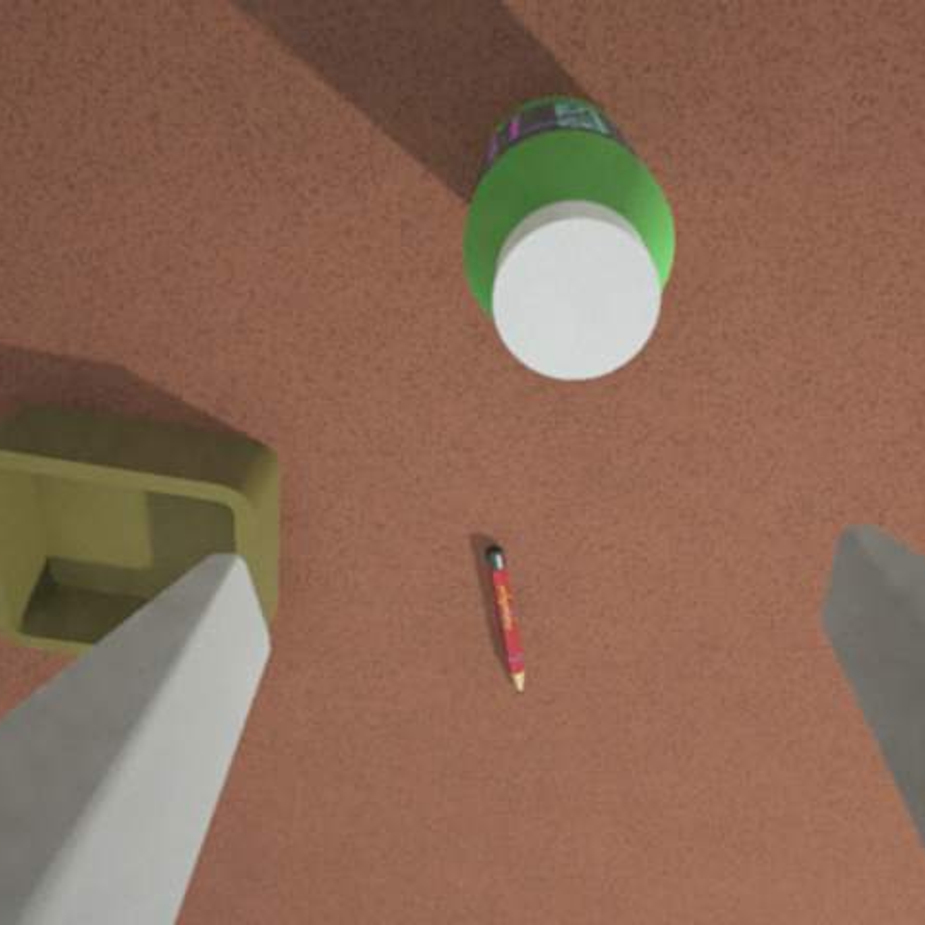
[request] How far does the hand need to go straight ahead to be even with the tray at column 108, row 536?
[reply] 15.7 cm
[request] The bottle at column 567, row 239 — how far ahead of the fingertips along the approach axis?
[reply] 5.3 cm
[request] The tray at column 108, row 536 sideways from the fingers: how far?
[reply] 16.4 cm left
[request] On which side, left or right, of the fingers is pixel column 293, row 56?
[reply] left
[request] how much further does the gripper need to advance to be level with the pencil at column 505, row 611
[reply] 15.2 cm
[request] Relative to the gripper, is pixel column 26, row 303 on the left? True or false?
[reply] true
